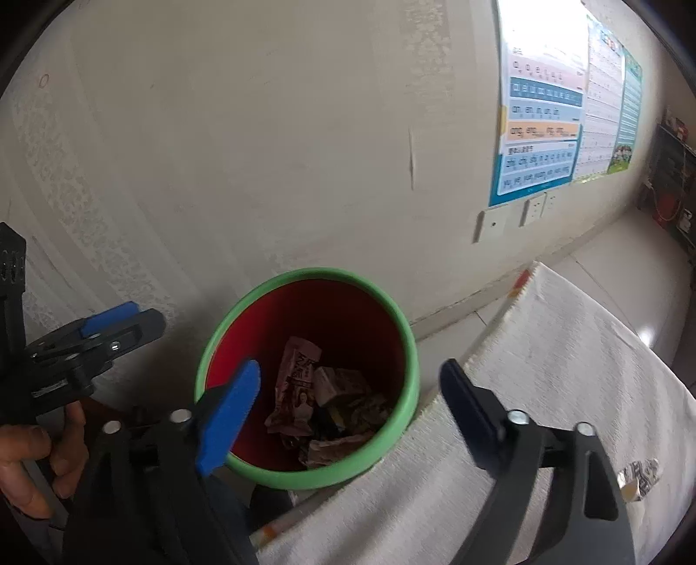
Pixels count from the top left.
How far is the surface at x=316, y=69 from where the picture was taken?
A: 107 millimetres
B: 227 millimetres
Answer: B
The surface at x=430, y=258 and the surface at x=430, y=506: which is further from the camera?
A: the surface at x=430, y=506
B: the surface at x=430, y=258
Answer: B
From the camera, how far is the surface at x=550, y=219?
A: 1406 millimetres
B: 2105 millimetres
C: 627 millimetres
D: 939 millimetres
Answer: C
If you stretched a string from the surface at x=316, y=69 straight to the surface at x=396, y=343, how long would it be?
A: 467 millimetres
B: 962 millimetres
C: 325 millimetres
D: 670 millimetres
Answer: C
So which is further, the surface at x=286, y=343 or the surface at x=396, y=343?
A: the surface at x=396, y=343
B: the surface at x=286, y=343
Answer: B
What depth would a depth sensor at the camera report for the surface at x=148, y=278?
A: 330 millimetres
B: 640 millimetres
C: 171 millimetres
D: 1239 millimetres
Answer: A
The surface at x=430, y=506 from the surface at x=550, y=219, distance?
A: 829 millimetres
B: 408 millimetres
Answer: A
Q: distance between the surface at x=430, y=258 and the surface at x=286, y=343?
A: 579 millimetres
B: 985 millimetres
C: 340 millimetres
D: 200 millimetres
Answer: C
